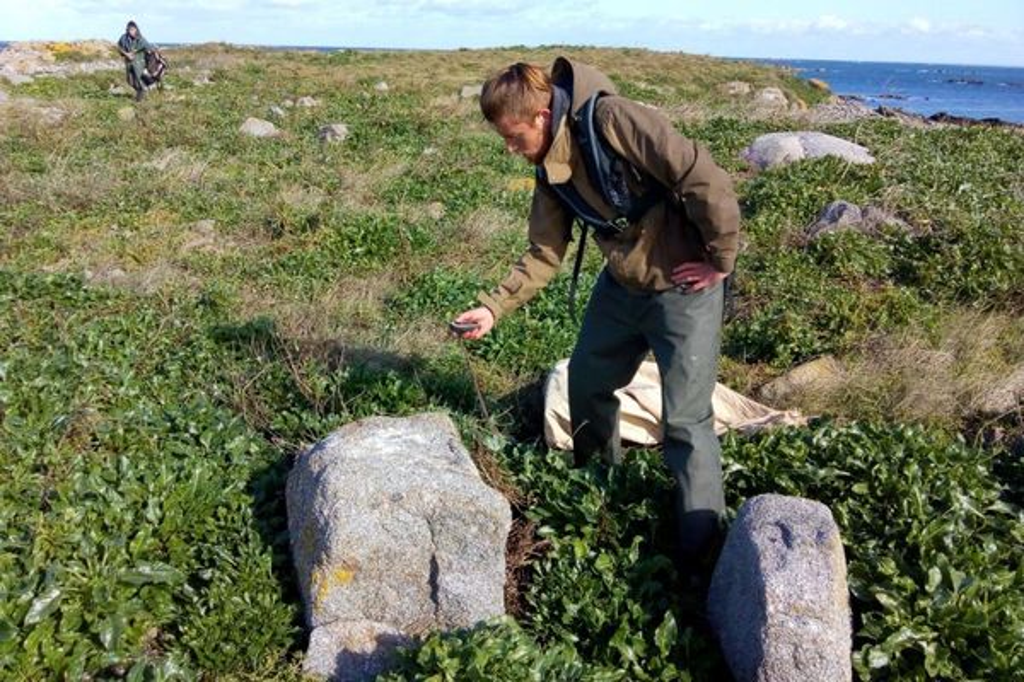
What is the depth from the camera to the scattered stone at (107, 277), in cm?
718.9
